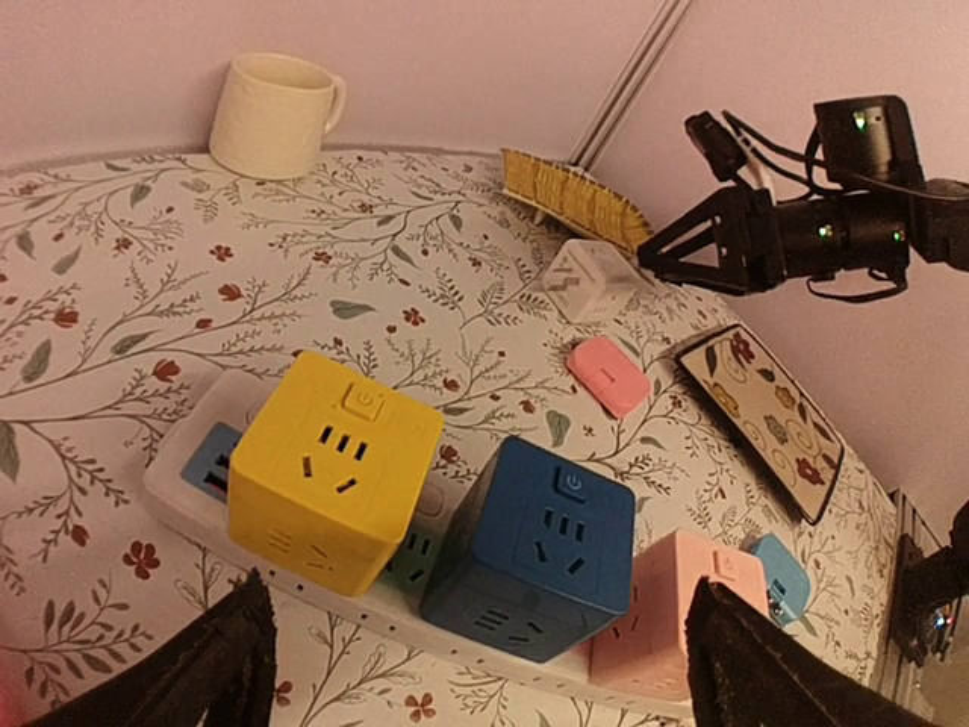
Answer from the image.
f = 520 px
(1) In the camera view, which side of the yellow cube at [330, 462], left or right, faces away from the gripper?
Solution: Left
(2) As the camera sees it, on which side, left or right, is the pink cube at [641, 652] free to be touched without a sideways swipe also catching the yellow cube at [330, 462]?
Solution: Right
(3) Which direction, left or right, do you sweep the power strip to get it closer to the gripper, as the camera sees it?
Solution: Right
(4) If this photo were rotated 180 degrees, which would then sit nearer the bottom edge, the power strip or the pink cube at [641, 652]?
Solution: The power strip
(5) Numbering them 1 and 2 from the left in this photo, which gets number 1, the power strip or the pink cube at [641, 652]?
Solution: The power strip
